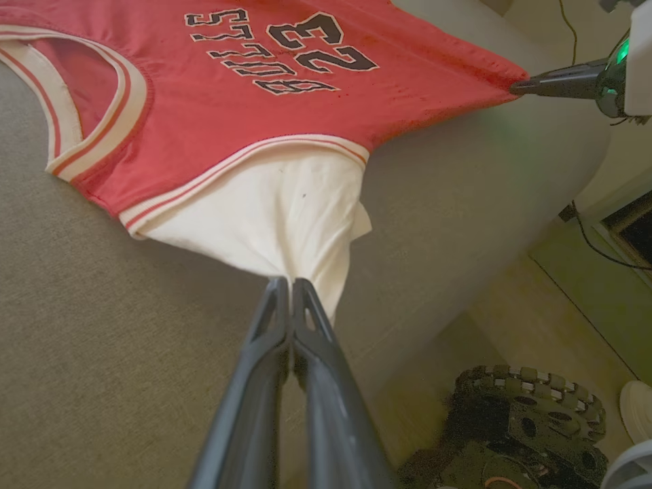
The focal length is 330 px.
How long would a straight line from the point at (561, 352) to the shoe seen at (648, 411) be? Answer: Estimated: 8.7 inches.
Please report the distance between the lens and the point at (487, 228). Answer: Somewhere near 13.5 inches.
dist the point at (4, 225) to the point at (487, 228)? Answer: Best guess: 15.0 inches.
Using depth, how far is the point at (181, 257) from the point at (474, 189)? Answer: I get 11.2 inches.
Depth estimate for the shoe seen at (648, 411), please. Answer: Close to 29.3 inches.
